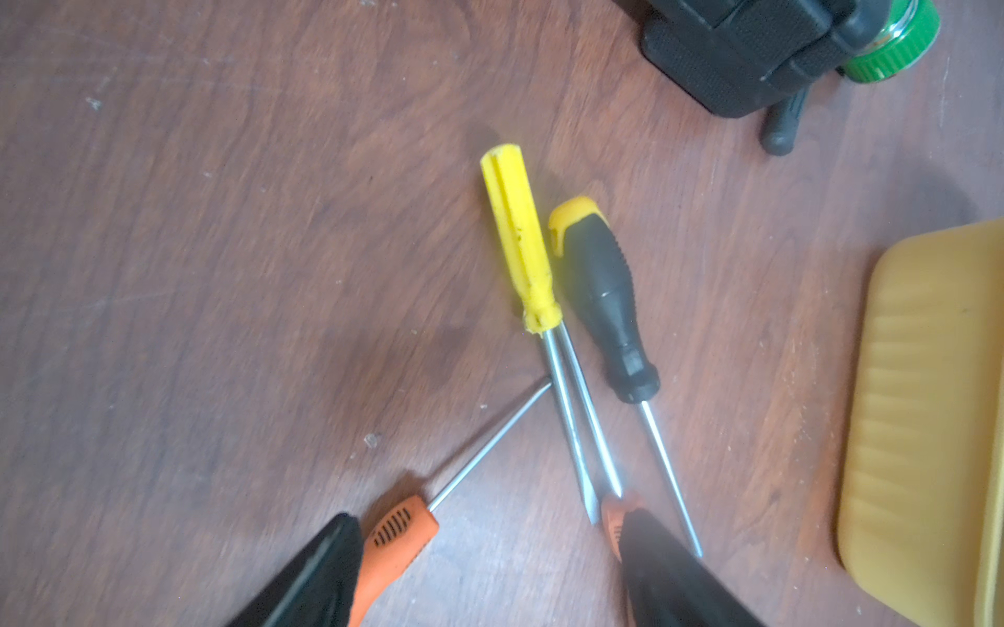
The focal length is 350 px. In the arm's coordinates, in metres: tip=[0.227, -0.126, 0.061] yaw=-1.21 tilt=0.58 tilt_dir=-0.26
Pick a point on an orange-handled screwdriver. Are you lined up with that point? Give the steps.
Orange-handled screwdriver: at (406, 530)
Where the gripper would land: (449, 450)
Error right in the image ≈ -0.019 m
Error up in the image ≈ -0.019 m
Image right, in the arm's axes = (cos(yaw), sin(yaw)) = (cos(-1.21), sin(-1.21)) = (0.353, -0.936)
Image up, in the arm's axes = (-sin(yaw), cos(yaw)) = (0.936, 0.353)
Move = error right × image right + error up × image up = -0.019 × (0.353, -0.936) + (-0.019) × (0.936, 0.353) = (-0.024, 0.011) m
Goal = tip + move = (0.227, -0.126) + (-0.024, 0.011) = (0.203, -0.115) m
Length of the move = √((-0.024)² + 0.011²) = 0.026 m
Lined up (within 0.02 m)? 0.026 ≥ 0.02, so no
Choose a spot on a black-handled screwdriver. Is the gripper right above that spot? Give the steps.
Black-handled screwdriver: at (594, 273)
Where the gripper would land: (449, 450)
Error right in the image ≈ 0.053 m
Error up in the image ≈ 0.068 m
Image right, in the arm's axes = (cos(yaw), sin(yaw)) = (cos(-1.21), sin(-1.21)) = (0.353, -0.936)
Image up, in the arm's axes = (-sin(yaw), cos(yaw)) = (0.936, 0.353)
Move = error right × image right + error up × image up = 0.053 × (0.353, -0.936) + 0.068 × (0.936, 0.353) = (0.082, -0.026) m
Goal = tip + move = (0.227, -0.126) + (0.082, -0.026) = (0.309, -0.152) m
Length of the move = √(0.082² + (-0.026)²) = 0.086 m
Lined up (within 0.02 m)? 0.086 ≥ 0.02, so no
